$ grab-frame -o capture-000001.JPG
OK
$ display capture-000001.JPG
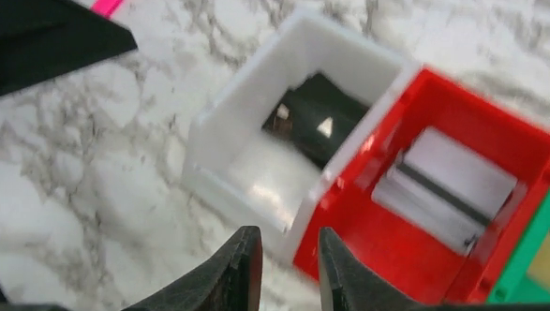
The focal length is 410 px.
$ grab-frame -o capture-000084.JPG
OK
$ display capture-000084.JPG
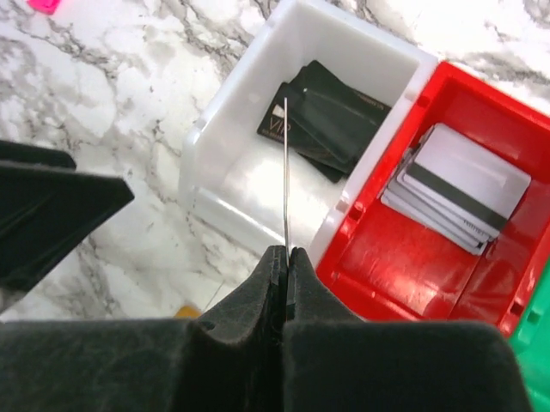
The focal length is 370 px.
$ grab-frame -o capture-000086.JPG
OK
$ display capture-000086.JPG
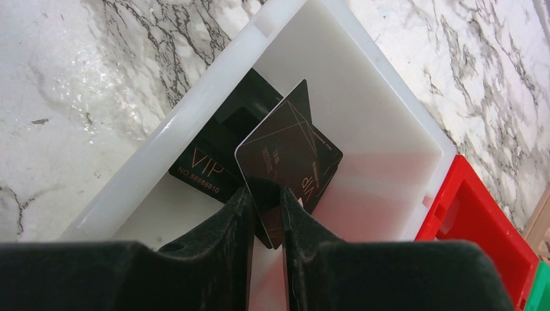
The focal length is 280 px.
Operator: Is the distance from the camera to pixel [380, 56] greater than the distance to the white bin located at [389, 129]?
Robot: No
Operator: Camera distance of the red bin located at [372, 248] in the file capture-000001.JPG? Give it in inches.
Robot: ~13.0in
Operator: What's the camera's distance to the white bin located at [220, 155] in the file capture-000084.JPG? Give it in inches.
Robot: ~11.7in
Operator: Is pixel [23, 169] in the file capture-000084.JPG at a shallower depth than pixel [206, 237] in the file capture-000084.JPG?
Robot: Yes
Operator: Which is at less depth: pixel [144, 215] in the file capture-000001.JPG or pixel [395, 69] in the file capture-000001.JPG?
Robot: Pixel [395, 69] in the file capture-000001.JPG
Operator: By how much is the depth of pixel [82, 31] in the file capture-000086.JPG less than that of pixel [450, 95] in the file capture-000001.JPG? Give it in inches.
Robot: 6.5in
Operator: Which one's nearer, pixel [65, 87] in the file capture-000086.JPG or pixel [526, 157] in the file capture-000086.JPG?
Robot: Pixel [65, 87] in the file capture-000086.JPG
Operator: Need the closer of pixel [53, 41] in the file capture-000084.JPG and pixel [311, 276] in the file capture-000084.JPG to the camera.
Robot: Pixel [311, 276] in the file capture-000084.JPG
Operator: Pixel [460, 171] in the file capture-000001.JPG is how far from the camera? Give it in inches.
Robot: ~12.9in
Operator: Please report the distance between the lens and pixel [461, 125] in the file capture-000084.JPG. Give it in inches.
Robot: ~11.0in
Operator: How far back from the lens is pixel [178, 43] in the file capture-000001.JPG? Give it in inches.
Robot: ~18.4in
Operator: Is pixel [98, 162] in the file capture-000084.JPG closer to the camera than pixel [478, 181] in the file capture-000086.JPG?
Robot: No
